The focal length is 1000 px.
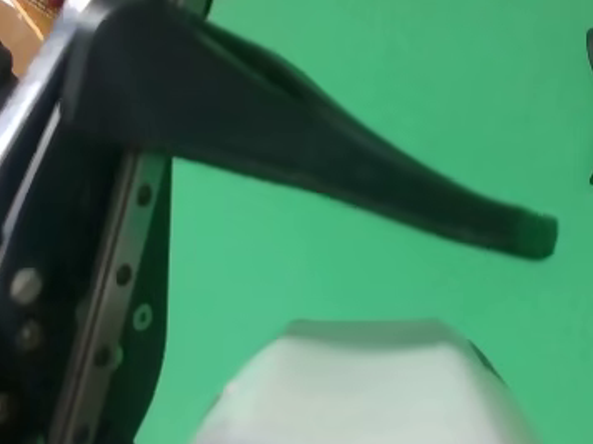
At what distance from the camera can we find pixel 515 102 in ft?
1.88

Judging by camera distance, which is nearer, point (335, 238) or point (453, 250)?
point (453, 250)

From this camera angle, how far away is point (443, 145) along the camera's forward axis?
595mm

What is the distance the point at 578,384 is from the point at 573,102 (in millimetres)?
167

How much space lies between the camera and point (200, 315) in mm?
671

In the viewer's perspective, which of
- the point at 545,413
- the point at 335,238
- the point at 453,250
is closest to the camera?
the point at 545,413

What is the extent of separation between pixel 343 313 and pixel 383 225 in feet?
0.19

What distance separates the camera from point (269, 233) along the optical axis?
2.185 feet

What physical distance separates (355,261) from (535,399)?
16.3cm

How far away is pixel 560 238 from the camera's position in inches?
19.79

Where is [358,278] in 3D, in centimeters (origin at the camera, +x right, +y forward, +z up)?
(3.7, 58.6, -3.3)

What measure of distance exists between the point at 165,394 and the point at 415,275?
0.20 metres

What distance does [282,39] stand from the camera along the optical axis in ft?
2.54

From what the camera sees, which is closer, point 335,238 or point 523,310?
point 523,310

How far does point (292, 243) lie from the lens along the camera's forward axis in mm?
644

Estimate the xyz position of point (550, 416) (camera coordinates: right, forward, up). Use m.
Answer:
(0.116, 0.454, -0.089)

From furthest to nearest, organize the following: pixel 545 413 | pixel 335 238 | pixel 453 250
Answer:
pixel 335 238, pixel 453 250, pixel 545 413

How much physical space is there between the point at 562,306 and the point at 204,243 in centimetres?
30.1

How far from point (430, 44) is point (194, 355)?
9.98 inches

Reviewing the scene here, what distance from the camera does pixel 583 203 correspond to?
1.656 ft

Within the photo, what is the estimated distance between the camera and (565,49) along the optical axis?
56.9 centimetres

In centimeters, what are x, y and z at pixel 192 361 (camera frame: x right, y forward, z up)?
(-6.8, 65.1, -9.1)

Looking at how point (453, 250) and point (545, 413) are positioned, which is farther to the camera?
point (453, 250)
